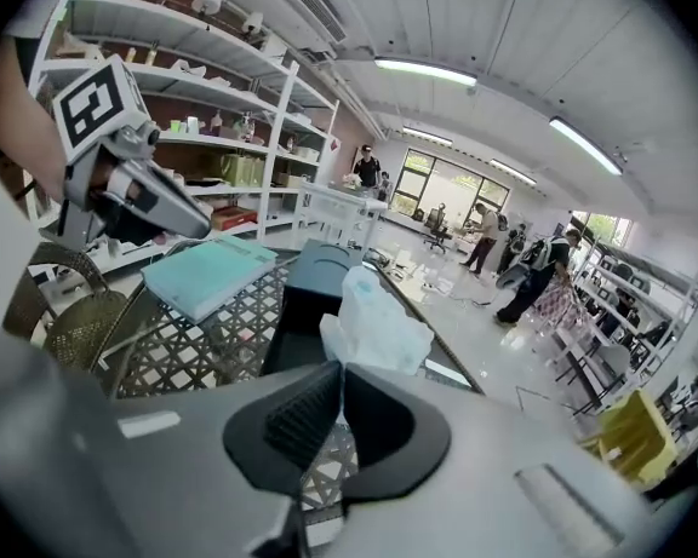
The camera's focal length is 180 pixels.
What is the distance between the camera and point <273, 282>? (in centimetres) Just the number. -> 39.9
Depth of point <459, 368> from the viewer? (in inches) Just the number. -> 12.4
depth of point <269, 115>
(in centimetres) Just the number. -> 142.9
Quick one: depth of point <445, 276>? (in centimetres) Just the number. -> 282.3
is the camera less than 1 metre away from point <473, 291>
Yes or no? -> no
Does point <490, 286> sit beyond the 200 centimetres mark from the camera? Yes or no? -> yes
